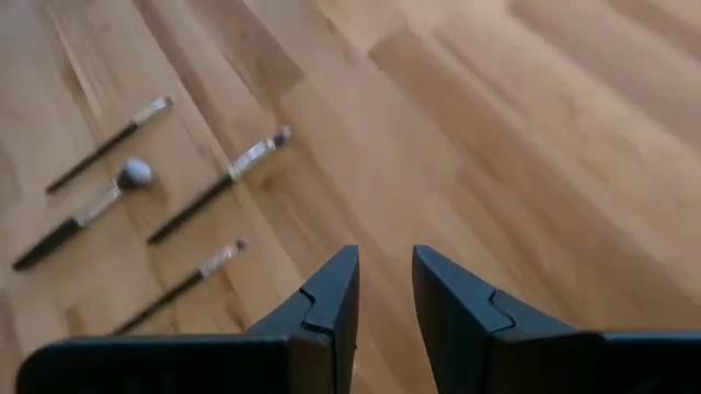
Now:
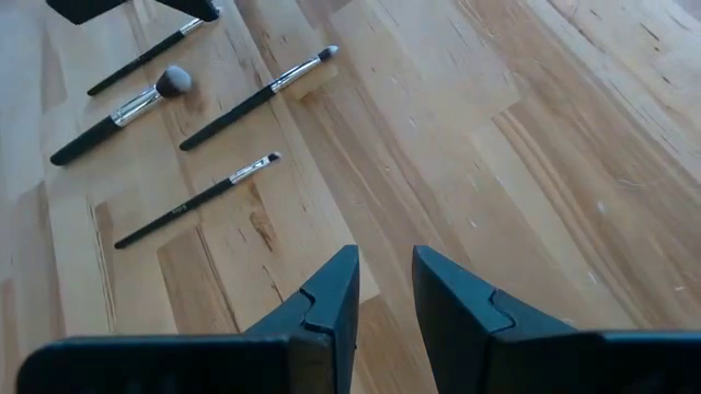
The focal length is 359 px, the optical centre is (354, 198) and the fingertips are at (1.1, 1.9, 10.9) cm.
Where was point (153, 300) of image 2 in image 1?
out of view
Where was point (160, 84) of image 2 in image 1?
[120, 178]
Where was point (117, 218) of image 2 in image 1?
[89, 321]
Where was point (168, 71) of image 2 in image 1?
[126, 164]
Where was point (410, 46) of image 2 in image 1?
[357, 123]
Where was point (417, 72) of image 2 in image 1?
[368, 149]
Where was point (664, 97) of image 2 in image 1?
[585, 155]
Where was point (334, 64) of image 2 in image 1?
[289, 147]
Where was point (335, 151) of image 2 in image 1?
[300, 234]
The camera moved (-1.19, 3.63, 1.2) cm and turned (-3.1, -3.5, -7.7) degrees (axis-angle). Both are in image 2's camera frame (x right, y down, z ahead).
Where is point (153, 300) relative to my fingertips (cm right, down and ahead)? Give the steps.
Match in image 1: out of view, so can't triangulate
Estimated depth ≈ 24.1 cm
Right of the camera = (x - centre x) * depth / focal length = (153 - 354) * 24.1 / 359 = -13.5 cm
Down from the camera = (y - centre y) * depth / focal length = (300 - 198) * 24.1 / 359 = 6.8 cm
Offset = (right, down, depth) - fingertips = (-13.5, 6.8, 24.1) - (1.1, 1.9, 10.9) = (-14.6, 4.9, 13.2) cm
Between the fingers? no
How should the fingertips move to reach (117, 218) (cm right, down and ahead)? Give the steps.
Match in image 1: (89, 321)
Lens distortion: small
Corrected for the turn = (89, 321) rotated by (3.1, 3.5, 7.7) degrees = (113, 262)
Disparity in y = 262 - 218 = 44 px
Pixels from centre = 262 - 198 = 64 px
Depth = (focal length * move down - pixels from centre * move ahead) / disparity = (359 * 3.63 - 64 * 1.2) / 44 = (1303.17 - 76.8) / 44 = 1226.37 / 44 = 27.9 cm
Right of the camera ≈ -18.6 cm
Down from the camera ≈ 1.5 cm
Offset = (right, down, depth) - fingertips = (-18.6, 1.5, 27.9) - (1.1, 1.9, 10.9) = (-19.7, -0.4, 17.0) cm
Between the fingers? no
